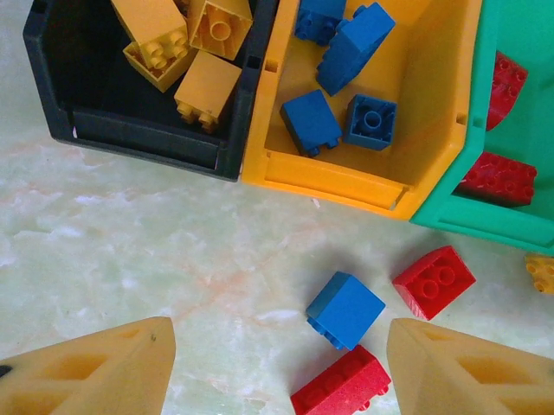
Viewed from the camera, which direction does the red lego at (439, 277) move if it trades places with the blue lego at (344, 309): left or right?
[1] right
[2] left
[2] left
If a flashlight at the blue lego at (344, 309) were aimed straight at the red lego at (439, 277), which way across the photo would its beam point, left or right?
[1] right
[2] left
[1] right
